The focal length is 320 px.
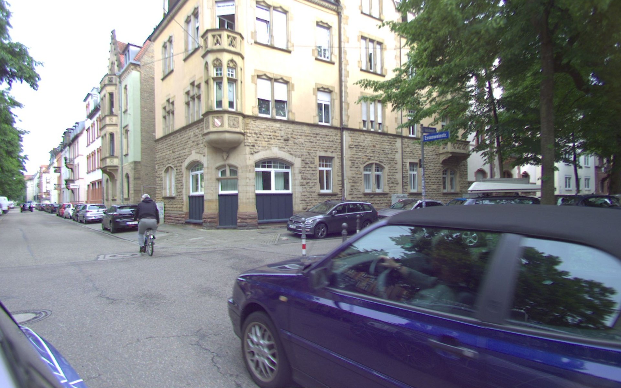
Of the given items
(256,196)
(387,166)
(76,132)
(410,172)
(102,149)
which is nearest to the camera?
(256,196)

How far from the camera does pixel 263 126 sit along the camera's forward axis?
52.4ft

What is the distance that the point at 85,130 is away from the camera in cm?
4232

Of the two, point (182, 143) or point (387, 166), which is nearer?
point (182, 143)

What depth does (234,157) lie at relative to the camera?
50.8 ft

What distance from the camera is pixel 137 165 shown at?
2592 cm

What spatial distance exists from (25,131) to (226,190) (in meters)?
18.4

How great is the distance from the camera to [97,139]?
121ft

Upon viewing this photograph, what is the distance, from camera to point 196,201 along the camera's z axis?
16.8 meters

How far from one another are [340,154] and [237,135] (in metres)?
6.30

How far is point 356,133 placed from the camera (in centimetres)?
1920

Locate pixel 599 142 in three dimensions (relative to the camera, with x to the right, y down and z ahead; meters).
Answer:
(12.74, -2.14, 13.98)

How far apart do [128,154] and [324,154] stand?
1800 centimetres

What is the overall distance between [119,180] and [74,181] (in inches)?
1233

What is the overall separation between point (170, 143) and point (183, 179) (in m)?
2.89

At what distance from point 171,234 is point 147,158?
47.1 feet

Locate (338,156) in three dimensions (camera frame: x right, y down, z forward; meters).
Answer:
(1.87, -2.00, 18.52)

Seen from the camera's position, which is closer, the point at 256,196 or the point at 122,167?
the point at 256,196

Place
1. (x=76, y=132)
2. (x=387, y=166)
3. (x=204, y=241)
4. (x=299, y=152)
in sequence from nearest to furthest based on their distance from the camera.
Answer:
(x=204, y=241) → (x=299, y=152) → (x=387, y=166) → (x=76, y=132)

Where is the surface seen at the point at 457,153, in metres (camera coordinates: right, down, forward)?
(11.02, -2.77, 23.38)

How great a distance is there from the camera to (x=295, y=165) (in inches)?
668

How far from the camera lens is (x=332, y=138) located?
1832cm
